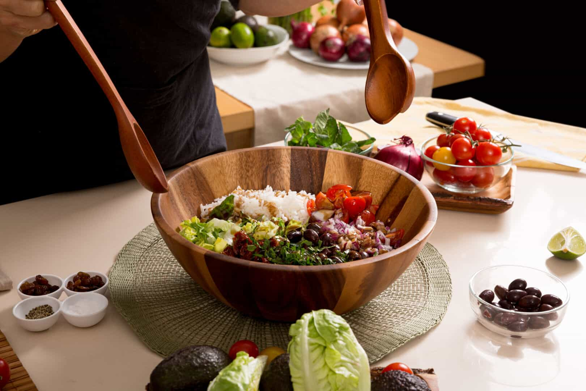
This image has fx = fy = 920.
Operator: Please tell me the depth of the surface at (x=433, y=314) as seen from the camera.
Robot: 3.3 feet
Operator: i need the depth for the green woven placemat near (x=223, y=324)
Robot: 3.2 feet
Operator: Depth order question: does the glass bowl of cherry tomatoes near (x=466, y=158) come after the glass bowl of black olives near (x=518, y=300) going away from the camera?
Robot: yes
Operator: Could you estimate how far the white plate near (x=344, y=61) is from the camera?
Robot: 6.2 feet
